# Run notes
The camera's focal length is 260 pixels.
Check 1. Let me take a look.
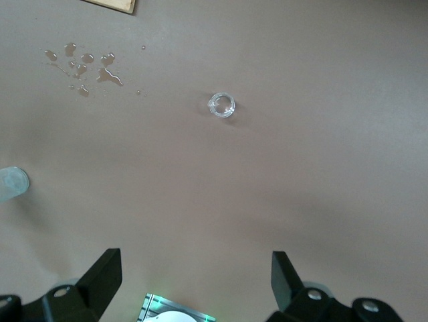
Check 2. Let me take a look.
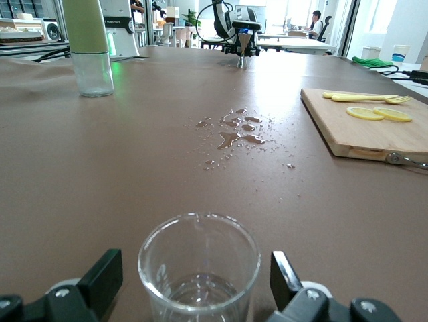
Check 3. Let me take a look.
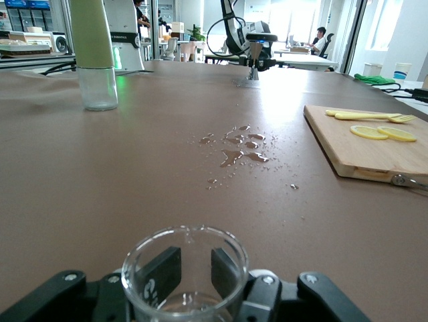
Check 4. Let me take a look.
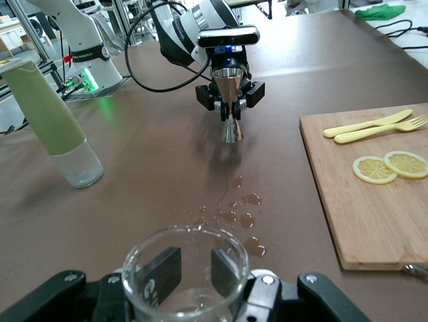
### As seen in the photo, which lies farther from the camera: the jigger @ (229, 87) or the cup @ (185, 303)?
jigger

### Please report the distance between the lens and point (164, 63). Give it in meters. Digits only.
1.109

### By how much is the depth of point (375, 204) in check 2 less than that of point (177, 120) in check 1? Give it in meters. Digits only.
0.333

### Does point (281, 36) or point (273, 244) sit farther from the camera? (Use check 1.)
point (273, 244)

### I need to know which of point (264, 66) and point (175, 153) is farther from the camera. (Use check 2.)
point (264, 66)

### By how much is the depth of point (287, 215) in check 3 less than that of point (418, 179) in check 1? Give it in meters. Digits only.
0.308

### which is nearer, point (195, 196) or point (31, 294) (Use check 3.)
point (31, 294)

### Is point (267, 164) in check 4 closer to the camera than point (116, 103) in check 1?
yes

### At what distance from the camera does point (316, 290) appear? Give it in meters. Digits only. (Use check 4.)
0.096

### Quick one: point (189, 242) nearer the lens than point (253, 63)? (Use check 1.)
no

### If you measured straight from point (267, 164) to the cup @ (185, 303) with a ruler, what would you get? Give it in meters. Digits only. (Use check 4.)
0.343

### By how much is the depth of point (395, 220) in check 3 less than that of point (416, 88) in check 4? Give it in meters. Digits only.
0.328

